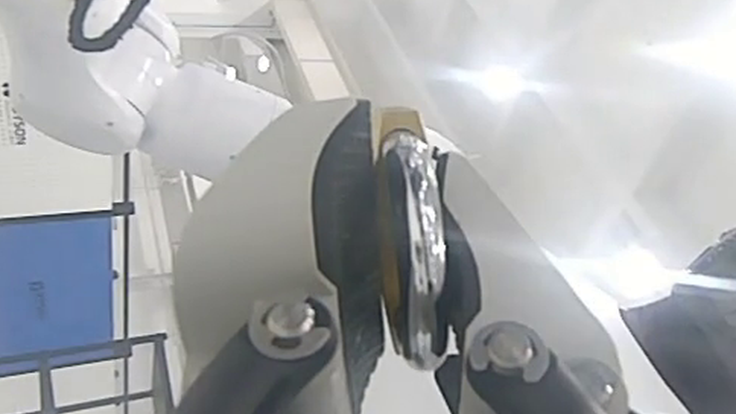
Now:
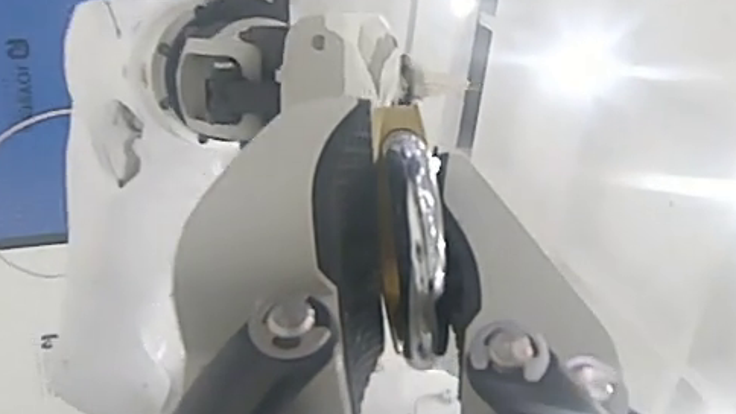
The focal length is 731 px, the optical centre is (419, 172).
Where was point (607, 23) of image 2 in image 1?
out of view
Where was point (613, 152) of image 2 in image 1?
out of view
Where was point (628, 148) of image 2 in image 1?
out of view
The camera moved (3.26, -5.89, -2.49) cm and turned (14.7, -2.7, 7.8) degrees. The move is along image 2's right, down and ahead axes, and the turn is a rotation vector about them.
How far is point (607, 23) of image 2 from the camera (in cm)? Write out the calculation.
Same point in image 1: out of view, so can't triangulate
Estimated depth ≈ 527.8 cm
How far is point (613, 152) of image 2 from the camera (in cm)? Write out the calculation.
Same point in image 1: out of view, so can't triangulate
Estimated depth ≈ 534.6 cm
